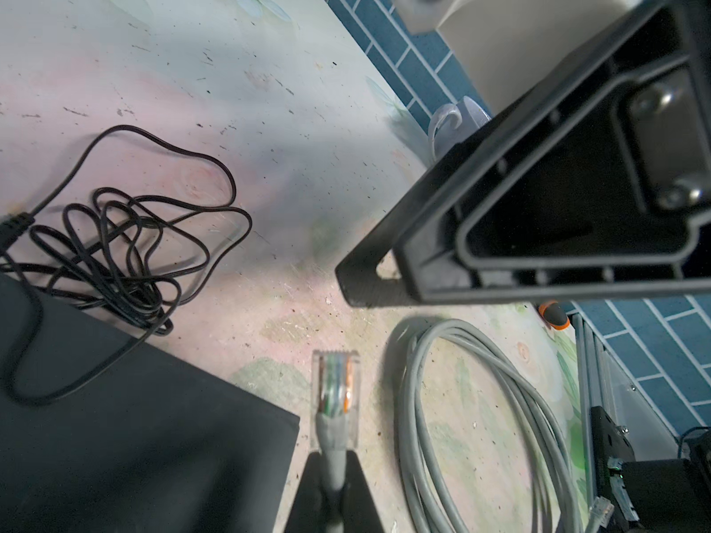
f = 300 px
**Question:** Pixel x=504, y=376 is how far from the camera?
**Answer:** In camera coordinates, pixel x=504, y=376 has a depth of 28.3 cm.

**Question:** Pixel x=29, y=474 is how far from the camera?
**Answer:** In camera coordinates, pixel x=29, y=474 has a depth of 7.0 cm.

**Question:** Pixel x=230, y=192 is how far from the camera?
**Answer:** In camera coordinates, pixel x=230, y=192 has a depth of 19.5 cm.

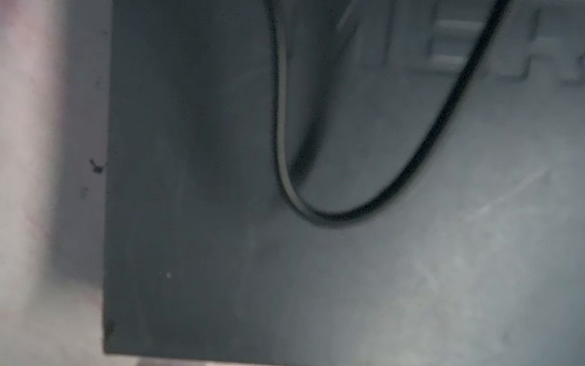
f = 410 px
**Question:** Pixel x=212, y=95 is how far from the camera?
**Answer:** In camera coordinates, pixel x=212, y=95 has a depth of 7.0 cm.

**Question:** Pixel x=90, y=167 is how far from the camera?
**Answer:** In camera coordinates, pixel x=90, y=167 has a depth of 8.2 cm.

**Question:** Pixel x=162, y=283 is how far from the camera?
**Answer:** In camera coordinates, pixel x=162, y=283 has a depth of 6.6 cm.

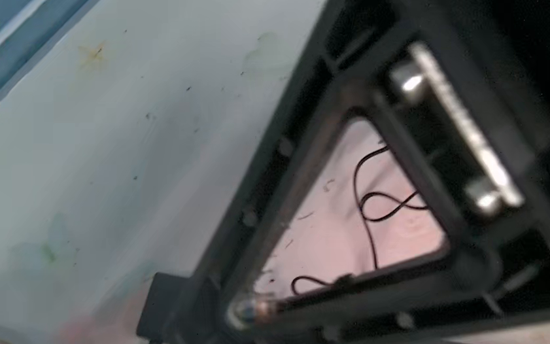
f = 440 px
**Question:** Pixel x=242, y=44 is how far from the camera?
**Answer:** In camera coordinates, pixel x=242, y=44 has a depth of 36.3 cm.

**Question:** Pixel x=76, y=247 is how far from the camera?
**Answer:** In camera coordinates, pixel x=76, y=247 has a depth of 31.2 cm.

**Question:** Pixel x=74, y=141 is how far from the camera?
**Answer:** In camera coordinates, pixel x=74, y=141 has a depth of 35.3 cm.

